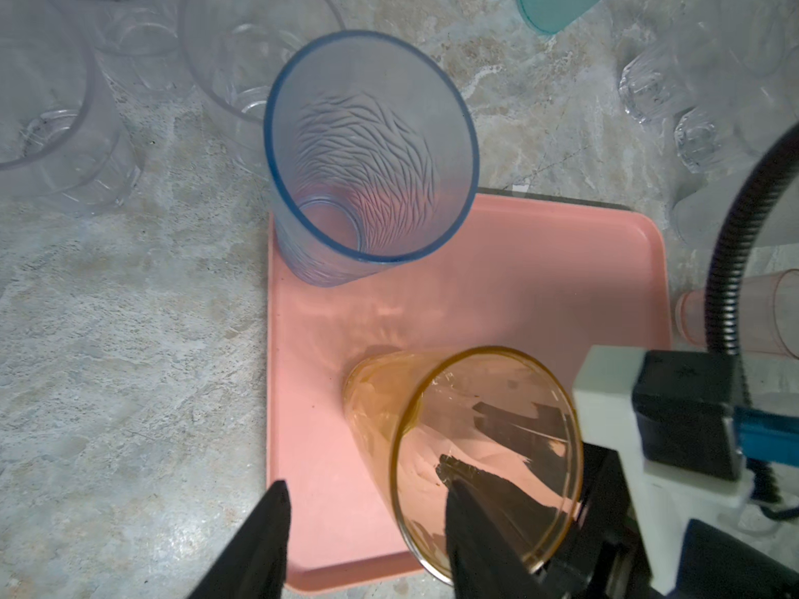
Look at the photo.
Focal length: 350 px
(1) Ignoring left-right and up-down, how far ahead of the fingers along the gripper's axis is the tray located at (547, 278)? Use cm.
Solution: 22.6 cm
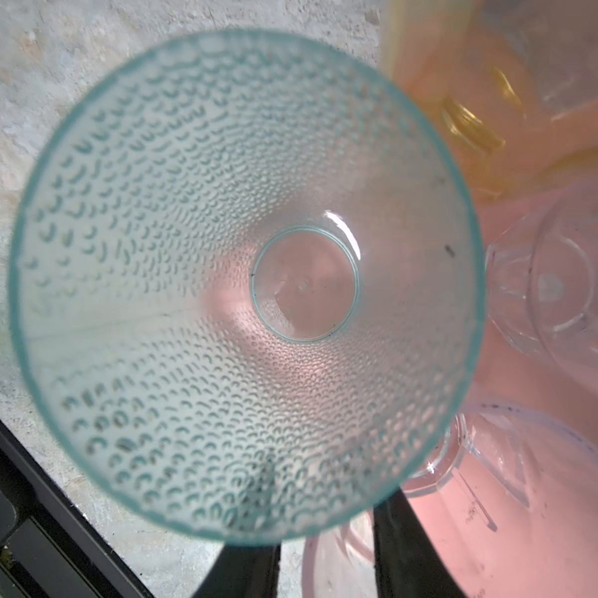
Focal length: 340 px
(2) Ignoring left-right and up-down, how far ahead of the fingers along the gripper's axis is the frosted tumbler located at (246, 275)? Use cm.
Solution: 8.6 cm
